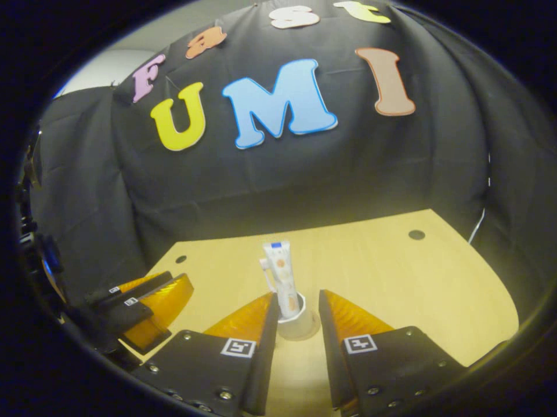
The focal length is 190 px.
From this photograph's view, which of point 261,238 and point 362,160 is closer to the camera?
point 362,160

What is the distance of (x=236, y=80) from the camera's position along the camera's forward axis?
1.613 feet

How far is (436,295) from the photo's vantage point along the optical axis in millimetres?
233

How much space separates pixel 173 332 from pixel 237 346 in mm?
421

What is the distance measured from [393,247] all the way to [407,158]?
1.114 feet

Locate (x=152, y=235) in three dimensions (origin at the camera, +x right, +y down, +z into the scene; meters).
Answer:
(-0.706, 0.161, 0.857)

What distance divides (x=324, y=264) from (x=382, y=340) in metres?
0.415

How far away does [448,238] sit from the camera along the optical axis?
35.8 centimetres

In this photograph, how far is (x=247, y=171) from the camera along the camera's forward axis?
635 mm

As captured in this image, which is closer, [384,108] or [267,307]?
[267,307]

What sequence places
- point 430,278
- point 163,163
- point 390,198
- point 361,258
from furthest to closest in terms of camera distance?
point 163,163 > point 390,198 > point 361,258 > point 430,278

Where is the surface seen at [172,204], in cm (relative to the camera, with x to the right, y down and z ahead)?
(-49.0, -2.3, 75.9)

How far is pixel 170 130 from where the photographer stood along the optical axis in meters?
0.613

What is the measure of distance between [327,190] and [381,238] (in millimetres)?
249

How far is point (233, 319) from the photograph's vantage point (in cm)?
9.8

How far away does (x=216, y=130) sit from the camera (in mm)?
589

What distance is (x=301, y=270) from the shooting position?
0.455m

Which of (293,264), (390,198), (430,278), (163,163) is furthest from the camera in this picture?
(163,163)

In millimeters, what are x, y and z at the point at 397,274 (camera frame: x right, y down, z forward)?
(267, 170, 338)

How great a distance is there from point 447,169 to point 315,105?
1.717 ft

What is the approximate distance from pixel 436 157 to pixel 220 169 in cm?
77.8

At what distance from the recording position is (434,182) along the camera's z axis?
1.610 ft

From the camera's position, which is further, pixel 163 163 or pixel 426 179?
pixel 163 163
